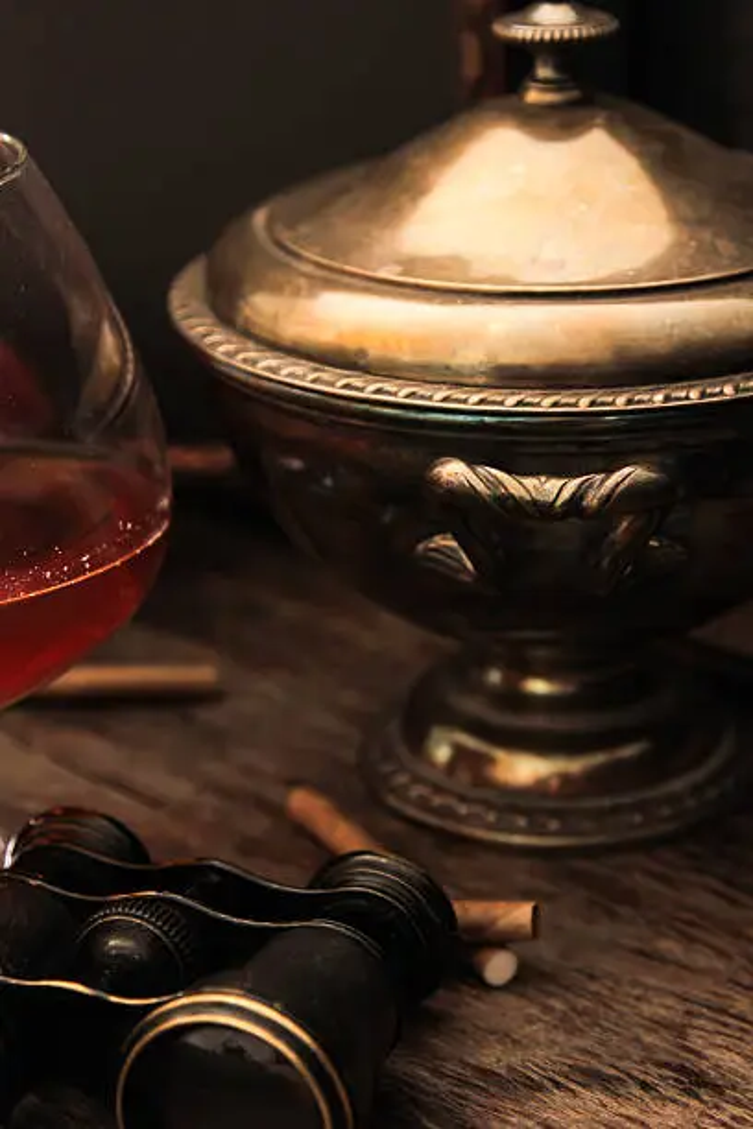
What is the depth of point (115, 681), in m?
0.825
